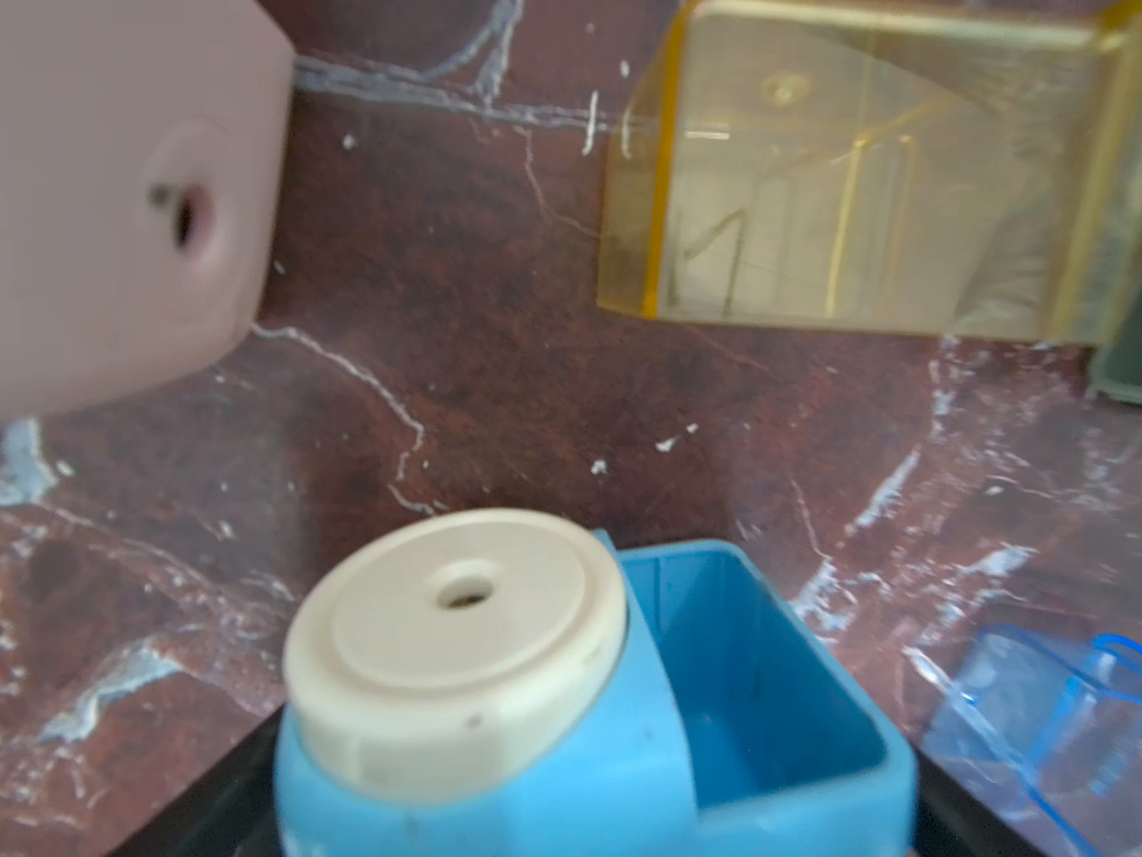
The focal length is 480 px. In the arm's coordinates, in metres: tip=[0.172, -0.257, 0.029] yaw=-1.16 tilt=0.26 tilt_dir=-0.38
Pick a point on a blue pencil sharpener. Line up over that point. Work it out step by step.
Blue pencil sharpener: pixel (553, 694)
Spot straight below the gripper: (555, 632)
Offset right in the picture: about -0.007 m
Offset up in the picture: about 0.031 m (measured in the arm's xy plane; from this camera angle, the point appears below the landing spot)
Picture right, in the arm's axes = (cos(yaw), sin(yaw)) = (cos(-1.16), sin(-1.16)) = (0.399, -0.917)
Picture up, in the arm's axes = (-sin(yaw), cos(yaw)) = (0.917, 0.399)
Move = offset right * picture right + offset up * picture up = -0.007 * (0.399, -0.917) + 0.031 * (0.917, 0.399) = (0.026, 0.019) m
New position = tip + move = (0.172, -0.257) + (0.026, 0.019) = (0.198, -0.238) m
Length of the move = sqrt(0.026^2 + 0.019^2) = 0.032 m
Lined up before the move (within 0.02 m)? 0.032 >= 0.02, so no
